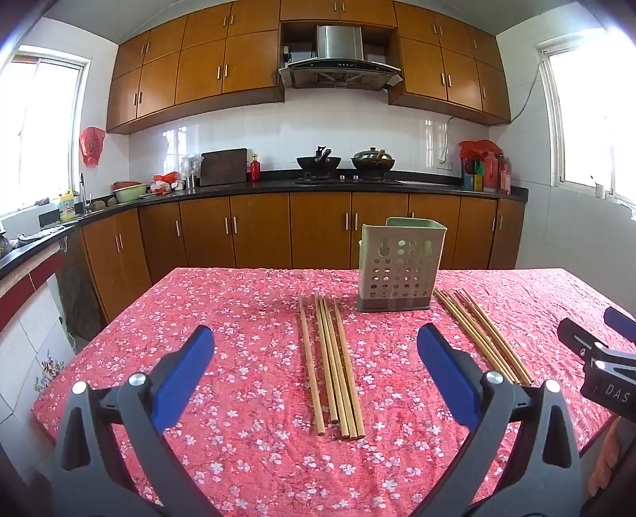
- Is the flowered tablecloth at (247, 457) more than 0.3 meters from where the picture was taken?
- nope
- Depth to the spot at (306, 348), please.
- 0.289 meters
- How far off is the spot at (295, 279) from whoever took this picture?
- 0.483 meters
- Is it more than 3 meters from the camera to the spot at (456, 94)?
- nope
- How much farther from the viewer is the spot at (483, 109) than the spot at (509, 370)?
- 1.141 meters
- Ranking the spot at (490, 293) and the spot at (450, 390) by distance from the camera, which comes out farther?
- the spot at (490, 293)
